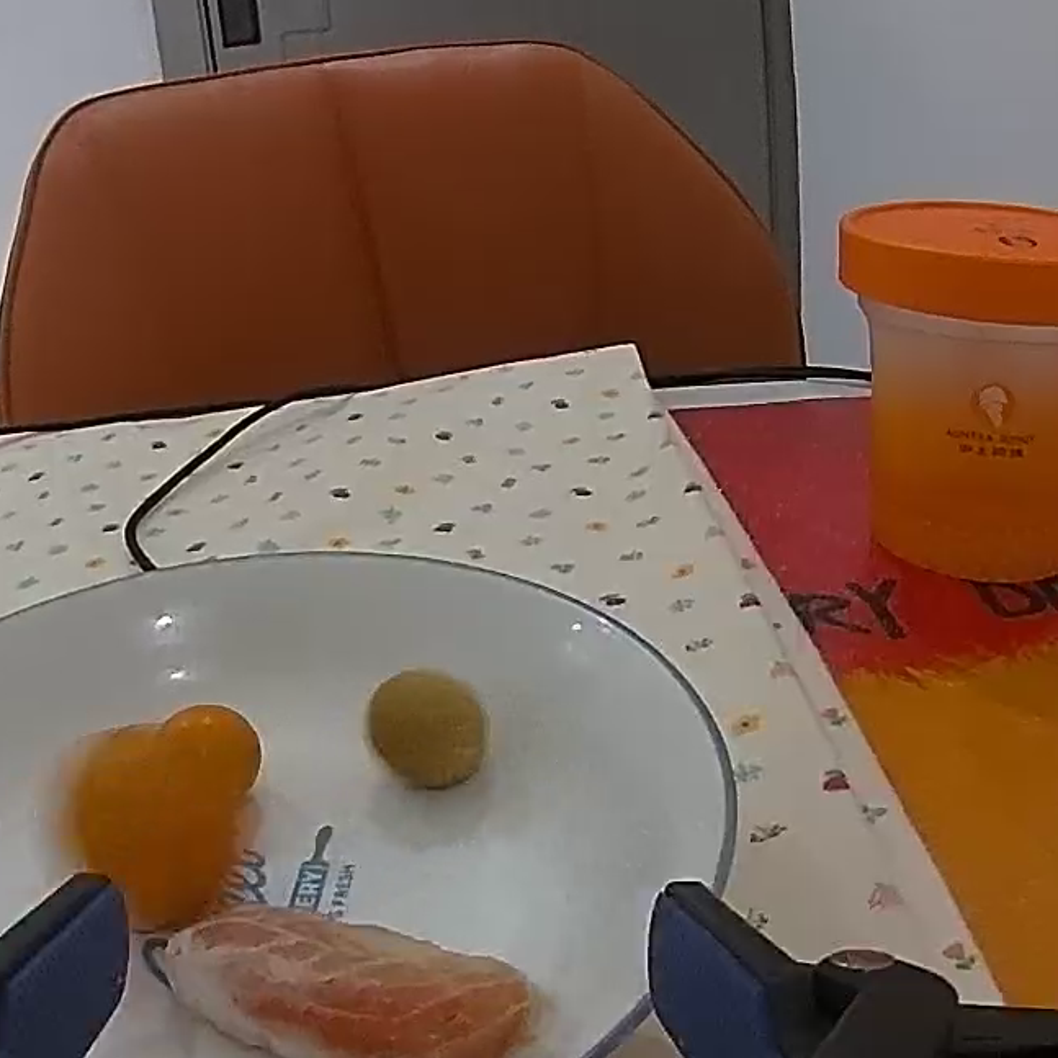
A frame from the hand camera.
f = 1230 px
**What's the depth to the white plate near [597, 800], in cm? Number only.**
24.9

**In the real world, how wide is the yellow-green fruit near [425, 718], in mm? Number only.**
27

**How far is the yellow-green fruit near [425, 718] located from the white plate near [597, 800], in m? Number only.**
0.044

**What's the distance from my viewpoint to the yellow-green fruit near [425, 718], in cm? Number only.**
27.1

